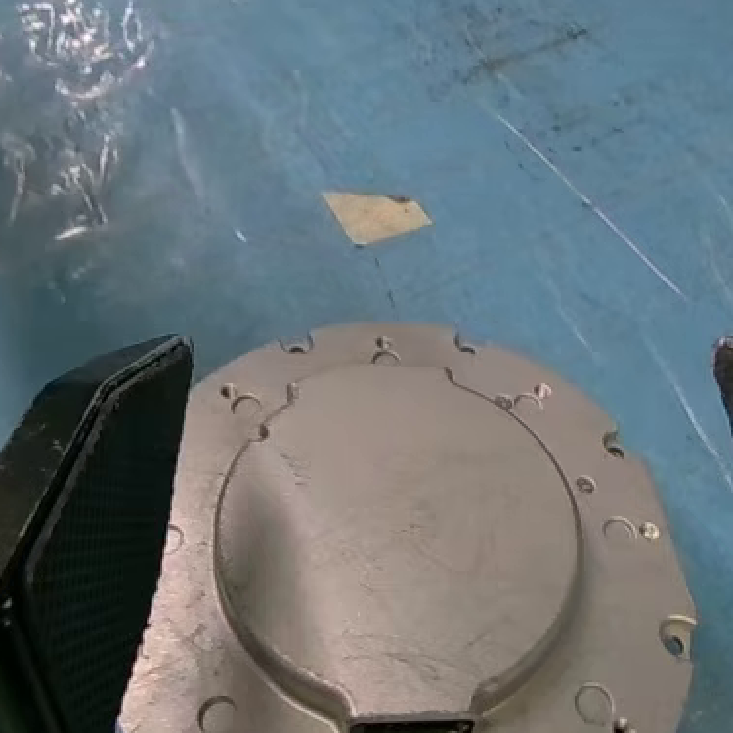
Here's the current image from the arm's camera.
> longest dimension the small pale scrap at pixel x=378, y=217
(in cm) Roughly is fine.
3
